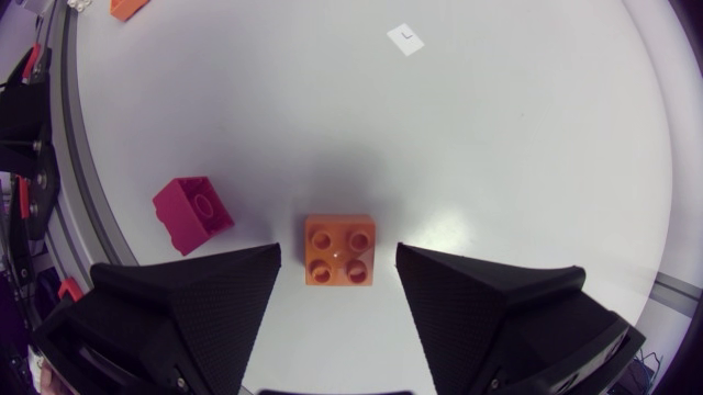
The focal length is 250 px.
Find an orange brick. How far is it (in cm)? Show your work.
Position in the image: (341, 235)
Opposite edges: (305, 250), (374, 250)
Span in the image = 374 - 305 = 69 px
Actual span: about 3.0 cm
Depth = focal length * actual span / span in the image = 250 * 3.0 / 69 = 10.9 cm
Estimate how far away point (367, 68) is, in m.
0.122
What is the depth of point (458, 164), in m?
0.127
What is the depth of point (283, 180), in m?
0.125
